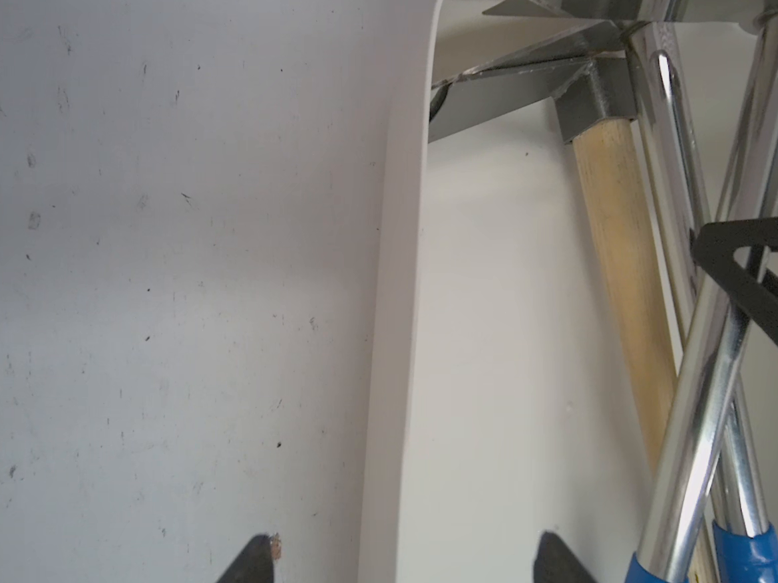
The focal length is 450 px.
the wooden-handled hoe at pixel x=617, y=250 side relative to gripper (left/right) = Right
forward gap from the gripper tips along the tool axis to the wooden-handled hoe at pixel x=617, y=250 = 16.3 cm
